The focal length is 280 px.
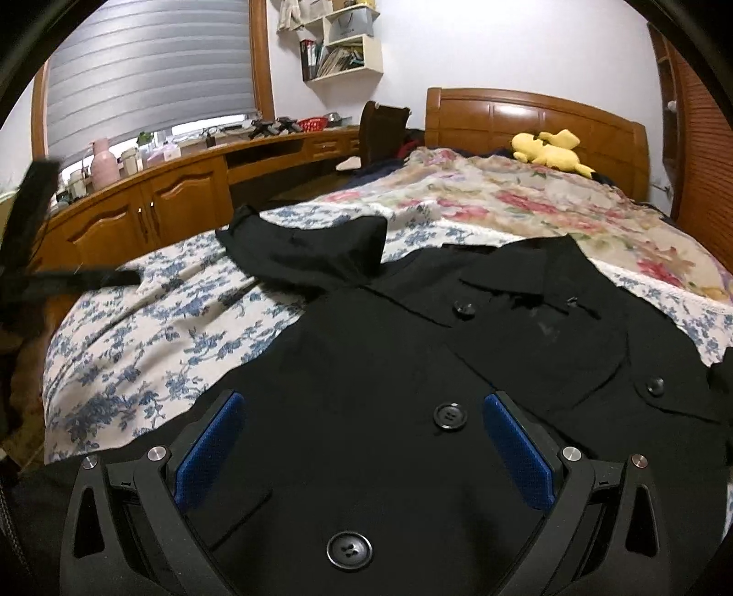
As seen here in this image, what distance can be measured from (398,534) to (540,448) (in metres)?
0.108

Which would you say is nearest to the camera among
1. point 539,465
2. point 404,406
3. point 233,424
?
point 539,465

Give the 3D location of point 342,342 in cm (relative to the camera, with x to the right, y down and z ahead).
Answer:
(-1.8, 3.2, 24.7)

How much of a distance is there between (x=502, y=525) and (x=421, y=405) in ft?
0.348

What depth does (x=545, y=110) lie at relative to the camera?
1.051 metres

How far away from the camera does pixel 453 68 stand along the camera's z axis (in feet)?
3.986

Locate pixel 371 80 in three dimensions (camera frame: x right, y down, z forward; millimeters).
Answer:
(53, -1519, 1477)

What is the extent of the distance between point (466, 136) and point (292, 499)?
176.2 centimetres

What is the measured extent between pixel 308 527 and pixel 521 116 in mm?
1808

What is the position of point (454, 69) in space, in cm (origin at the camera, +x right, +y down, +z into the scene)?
(55.0, -143.0, 121.2)

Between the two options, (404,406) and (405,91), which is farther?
(405,91)

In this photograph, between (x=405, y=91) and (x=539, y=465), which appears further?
(x=405, y=91)

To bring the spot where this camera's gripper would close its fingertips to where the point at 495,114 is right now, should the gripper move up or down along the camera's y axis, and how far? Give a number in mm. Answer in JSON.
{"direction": "up", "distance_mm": 1119}

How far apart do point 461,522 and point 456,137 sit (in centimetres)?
175.9

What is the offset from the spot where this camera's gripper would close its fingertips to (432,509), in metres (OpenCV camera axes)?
(0.039, 0.083, 0.003)

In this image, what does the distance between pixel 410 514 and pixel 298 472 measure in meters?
0.076

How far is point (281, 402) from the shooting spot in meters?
0.206

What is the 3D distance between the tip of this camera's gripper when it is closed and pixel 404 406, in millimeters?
81

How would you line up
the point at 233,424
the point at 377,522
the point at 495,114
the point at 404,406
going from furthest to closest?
the point at 495,114, the point at 404,406, the point at 377,522, the point at 233,424

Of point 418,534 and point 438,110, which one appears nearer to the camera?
point 418,534

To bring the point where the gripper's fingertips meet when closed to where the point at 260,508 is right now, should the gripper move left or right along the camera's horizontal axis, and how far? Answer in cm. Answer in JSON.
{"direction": "left", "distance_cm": 6.5}

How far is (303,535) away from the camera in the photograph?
121 mm

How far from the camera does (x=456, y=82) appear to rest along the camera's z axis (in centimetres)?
125.7

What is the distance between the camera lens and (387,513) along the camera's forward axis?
13.3cm

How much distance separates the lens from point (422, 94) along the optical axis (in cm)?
139.1

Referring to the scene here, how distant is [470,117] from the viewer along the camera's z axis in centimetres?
130.0

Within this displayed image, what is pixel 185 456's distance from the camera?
0.061 metres
